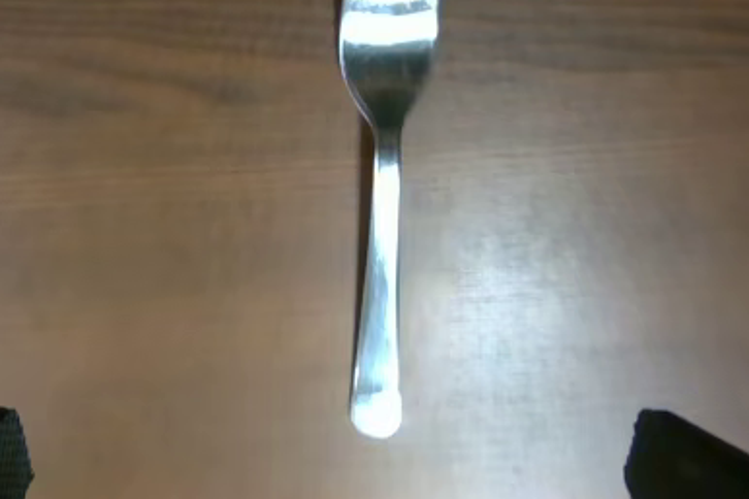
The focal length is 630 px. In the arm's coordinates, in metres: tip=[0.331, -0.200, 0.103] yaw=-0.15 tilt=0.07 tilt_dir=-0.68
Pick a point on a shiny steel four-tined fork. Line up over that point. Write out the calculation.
Shiny steel four-tined fork: at (389, 18)
Going straight down, the gripper lands at: (300, 164)
Gap right in the picture ≈ 0.024 m
Gap up in the picture ≈ 0.044 m
Picture right, in the arm's axes = (cos(yaw), sin(yaw)) = (cos(-0.15), sin(-0.15)) = (0.989, -0.149)
Picture up, in the arm's axes = (-sin(yaw), cos(yaw)) = (0.149, 0.989)
Move = gap right * picture right + gap up * picture up = 0.024 * (0.989, -0.149) + 0.044 * (0.149, 0.989) = (0.030, 0.040) m
New position = tip + move = (0.331, -0.200) + (0.030, 0.040) = (0.361, -0.160) m
Length of the move = sqrt(0.030^2 + 0.040^2) = 0.050 m
Lined up before the move (within 0.02 m)? 0.050 >= 0.02, so no
